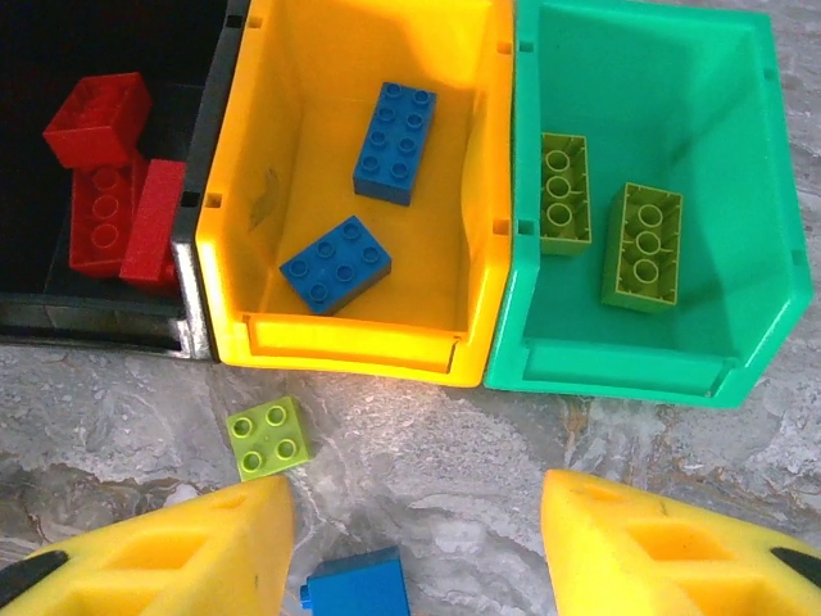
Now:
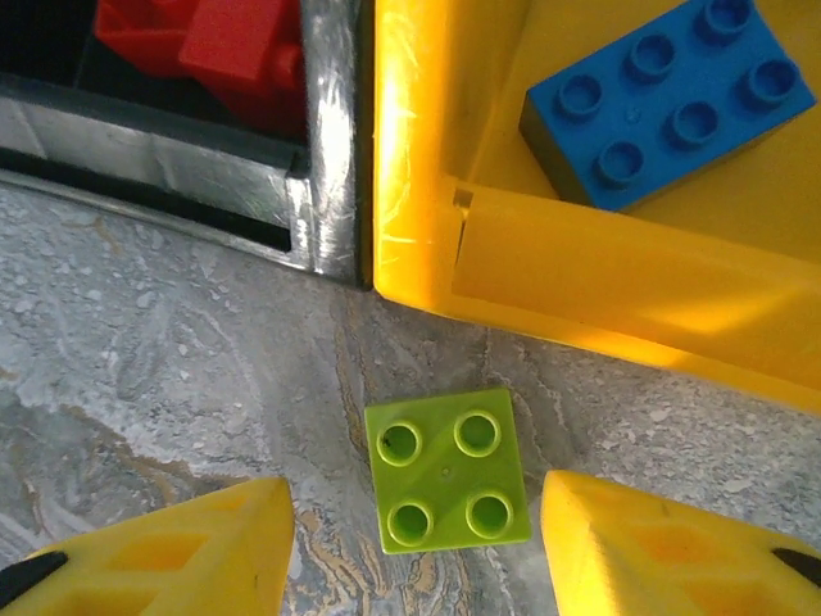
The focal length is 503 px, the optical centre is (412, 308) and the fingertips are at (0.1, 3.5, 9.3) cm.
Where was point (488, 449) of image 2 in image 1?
[281, 421]
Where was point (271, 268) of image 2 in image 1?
[170, 366]
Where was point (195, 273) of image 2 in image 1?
[128, 375]
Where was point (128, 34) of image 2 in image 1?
[88, 264]
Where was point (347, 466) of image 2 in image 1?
[223, 457]
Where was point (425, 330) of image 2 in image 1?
[255, 381]
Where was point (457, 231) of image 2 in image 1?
[247, 330]
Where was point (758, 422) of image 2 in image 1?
[412, 393]
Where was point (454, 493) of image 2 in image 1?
[270, 446]
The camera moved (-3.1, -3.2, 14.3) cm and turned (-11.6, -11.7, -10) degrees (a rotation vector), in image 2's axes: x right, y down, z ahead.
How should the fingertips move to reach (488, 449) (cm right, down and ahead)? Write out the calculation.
Match in image 1: (281, 421)
Lens distortion: small
Without the rotation = (281, 421) rotated by (11.6, 11.7, 10) degrees = (380, 301)
Shift in y = 301 - 449 = -148 px
Pixels from centre = 301 - 308 = -7 px
Depth = (focal length · move down - pixels from centre · move ahead) / shift = (503 · (-3.2) - (-7) · 14.3) / (-148) = (-1609.6 - (-100.1)) / (-148) = -1509.5 / (-148) = 10.2 cm
Right of the camera = (x - centre x) · depth / focal length = (488 - 412) · 10.2 / 503 = 1.5 cm
Down from the camera = (y - centre y) · depth / focal length = (449 - 308) · 10.2 / 503 = 2.9 cm
Offset = (right, down, depth) - fingertips = (1.5, 2.9, 10.2) - (0.1, 3.5, 9.3) = (1.4, -0.6, 0.9) cm
Would the fingertips close on that exact spot? maybe
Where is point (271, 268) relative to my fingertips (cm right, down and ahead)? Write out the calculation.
Match in image 1: (170, 366)
Lens distortion: small
Without the rotation = (170, 366) rotated by (11.6, 11.7, 10) degrees = (288, 232)
Shift in y = 232 - 268 = -36 px
Pixels from centre = 232 - 308 = -76 px
Depth = (focal length · move down - pixels from centre · move ahead) / shift = (503 · (-3.2) - (-76) · 14.3) / (-36) = (-1609.6 - (-1086.8)) / (-36) = -522.8 / (-36) = 14.5 cm
Right of the camera = (x - centre x) · depth / focal length = (271 - 412) · 14.5 / 503 = -4.1 cm
Down from the camera = (y - centre y) · depth / focal length = (268 - 308) · 14.5 / 503 = -1.2 cm
Offset = (right, down, depth) - fingertips = (-4.1, -1.2, 14.5) - (0.1, 3.5, 9.3) = (-4.2, -4.7, 5.2) cm
Would the fingertips close on that exact spot? no
